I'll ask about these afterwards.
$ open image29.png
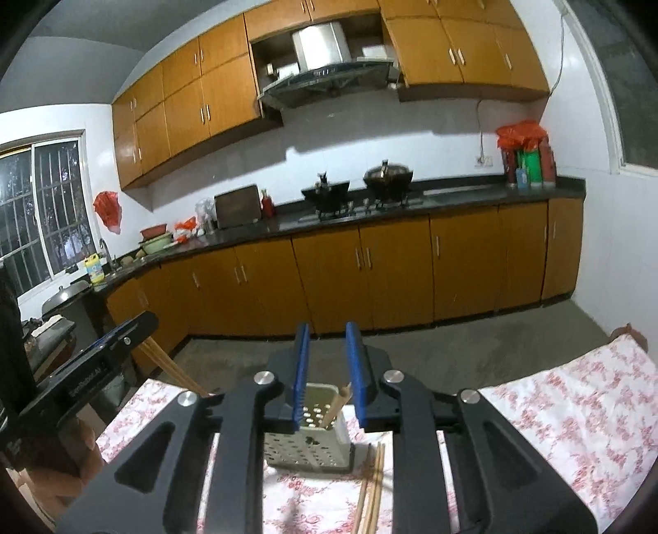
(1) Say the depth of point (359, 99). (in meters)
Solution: 1.55 metres
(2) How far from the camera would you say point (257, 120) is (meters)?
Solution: 1.42 metres
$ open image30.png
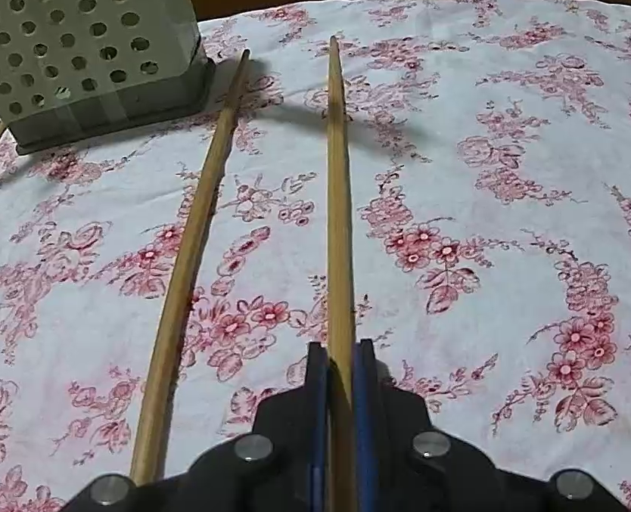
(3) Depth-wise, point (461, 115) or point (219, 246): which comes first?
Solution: point (219, 246)
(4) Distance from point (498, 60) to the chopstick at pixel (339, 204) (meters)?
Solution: 0.14 metres
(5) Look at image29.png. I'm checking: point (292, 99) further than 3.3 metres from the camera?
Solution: no
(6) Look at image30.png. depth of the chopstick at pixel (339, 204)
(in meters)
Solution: 0.17 metres
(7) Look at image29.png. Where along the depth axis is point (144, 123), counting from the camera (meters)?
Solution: 1.47 metres
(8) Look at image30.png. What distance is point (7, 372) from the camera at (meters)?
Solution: 0.15 metres
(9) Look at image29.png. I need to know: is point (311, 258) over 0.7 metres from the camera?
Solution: yes
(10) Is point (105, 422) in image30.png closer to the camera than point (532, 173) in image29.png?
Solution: yes
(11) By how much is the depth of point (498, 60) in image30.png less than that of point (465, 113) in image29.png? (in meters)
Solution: 1.19 metres
